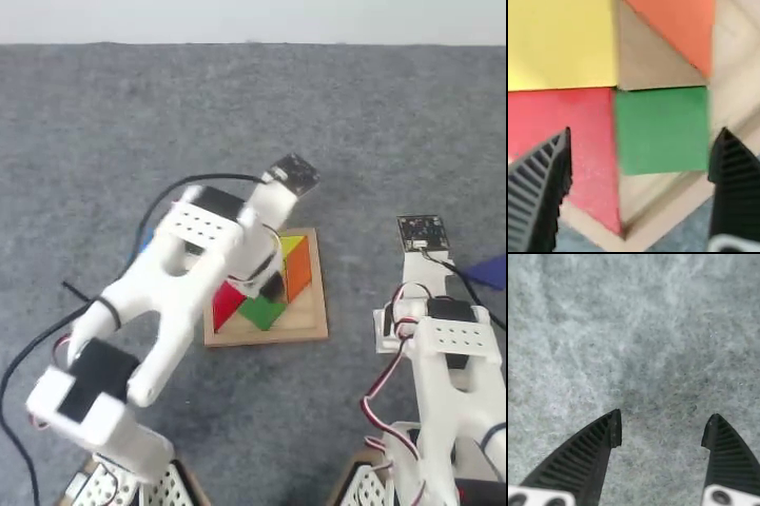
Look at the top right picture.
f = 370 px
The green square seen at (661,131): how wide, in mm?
37 millimetres

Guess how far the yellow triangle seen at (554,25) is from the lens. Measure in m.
0.136 metres

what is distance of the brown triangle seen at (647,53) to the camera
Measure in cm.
13.7 centimetres

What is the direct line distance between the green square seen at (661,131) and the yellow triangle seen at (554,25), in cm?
5.9 centimetres

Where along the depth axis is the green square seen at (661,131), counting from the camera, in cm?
14.8 centimetres

